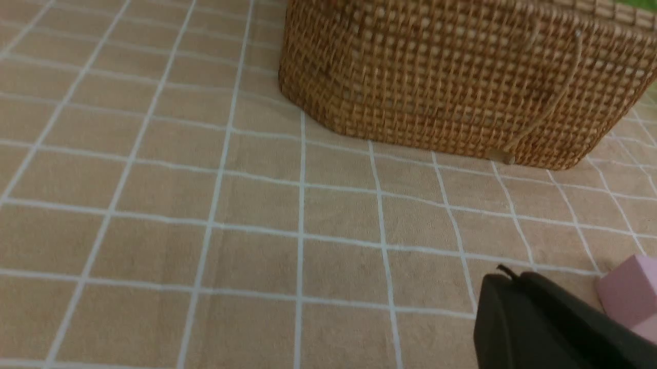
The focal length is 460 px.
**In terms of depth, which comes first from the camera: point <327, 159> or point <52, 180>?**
point <52, 180>

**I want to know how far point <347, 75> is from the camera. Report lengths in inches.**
11.3 inches

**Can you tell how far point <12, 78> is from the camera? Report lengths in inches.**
11.3 inches

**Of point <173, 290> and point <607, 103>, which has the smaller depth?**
point <173, 290>

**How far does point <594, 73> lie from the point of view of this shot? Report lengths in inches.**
11.2 inches

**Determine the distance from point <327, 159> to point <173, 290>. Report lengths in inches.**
5.3 inches

